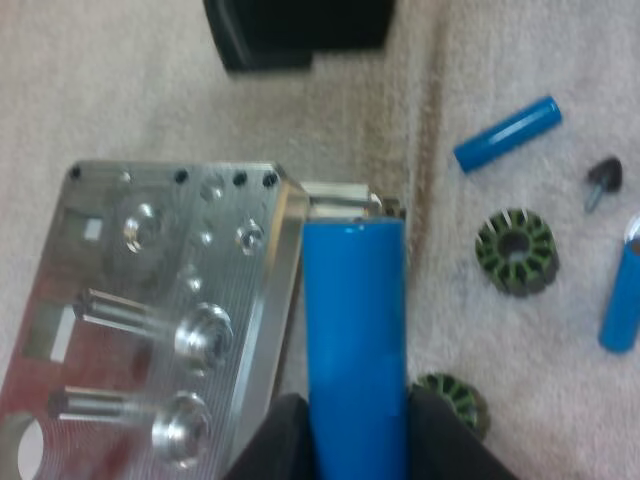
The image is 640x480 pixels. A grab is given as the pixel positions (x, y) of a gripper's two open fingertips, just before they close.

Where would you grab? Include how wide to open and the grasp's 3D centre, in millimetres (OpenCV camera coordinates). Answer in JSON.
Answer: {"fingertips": [[493, 115], [522, 163]], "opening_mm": 39, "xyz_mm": [109, -70, 382]}

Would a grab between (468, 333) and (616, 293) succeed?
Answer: No

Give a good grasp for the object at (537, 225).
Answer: [[468, 280], [574, 238]]

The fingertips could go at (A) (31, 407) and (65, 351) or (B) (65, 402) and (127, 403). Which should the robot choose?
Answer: B

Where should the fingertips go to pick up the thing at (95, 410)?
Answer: [[76, 423], [114, 384]]

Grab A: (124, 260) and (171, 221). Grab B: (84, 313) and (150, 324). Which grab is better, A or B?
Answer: B

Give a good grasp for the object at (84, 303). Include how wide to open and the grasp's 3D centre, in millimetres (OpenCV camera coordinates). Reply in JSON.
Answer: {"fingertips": [[108, 350], [126, 276]], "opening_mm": 46, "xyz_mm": [-131, 38, 373]}

